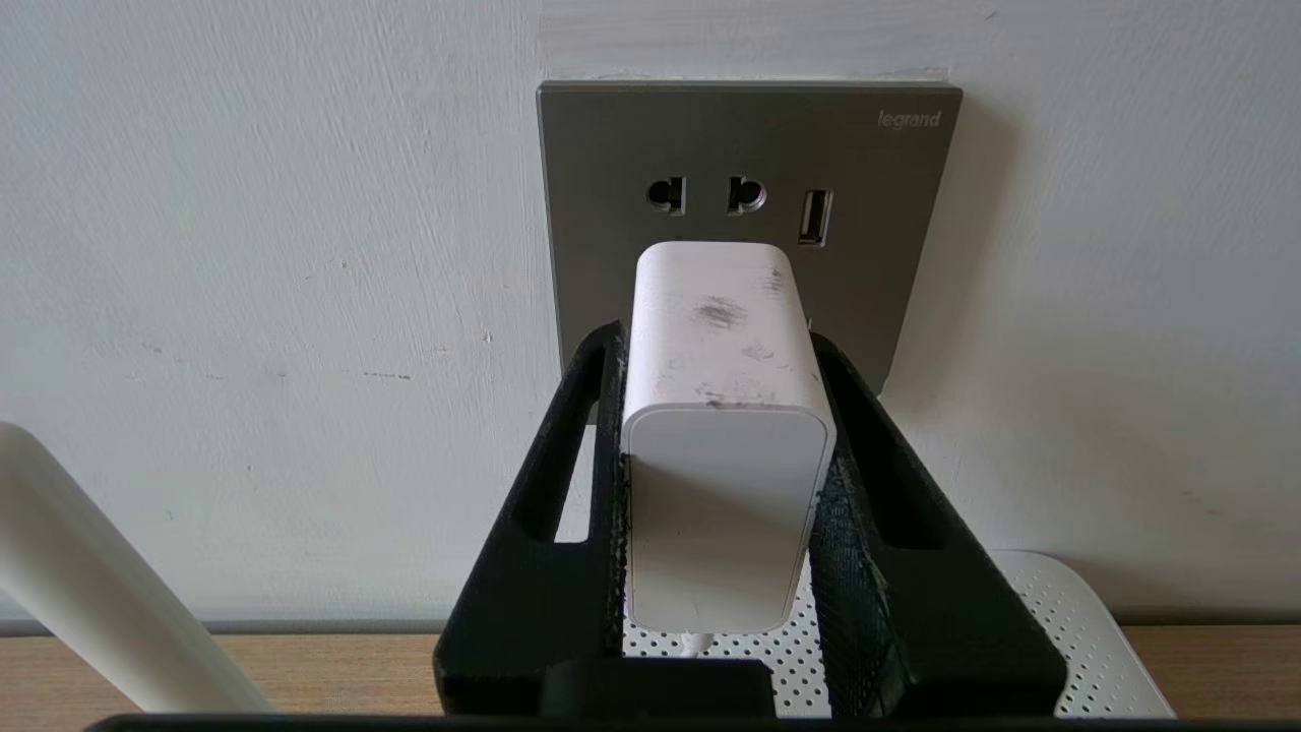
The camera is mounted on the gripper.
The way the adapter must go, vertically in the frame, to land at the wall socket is up.
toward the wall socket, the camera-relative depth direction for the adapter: farther
